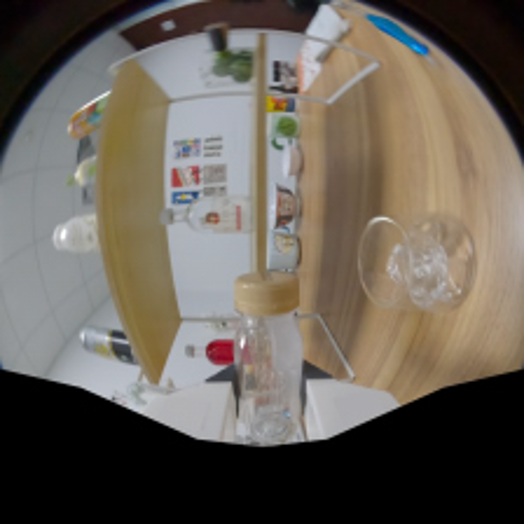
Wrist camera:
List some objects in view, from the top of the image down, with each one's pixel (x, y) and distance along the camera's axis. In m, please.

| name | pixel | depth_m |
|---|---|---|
| colorful snack package | [274, 104] | 0.487 |
| ceramic mug | [291, 153] | 0.523 |
| ceramic mug | [284, 207] | 0.557 |
| ceramic mug | [281, 249] | 0.604 |
| black bottle | [113, 345] | 0.236 |
| red bottle | [221, 352] | 0.251 |

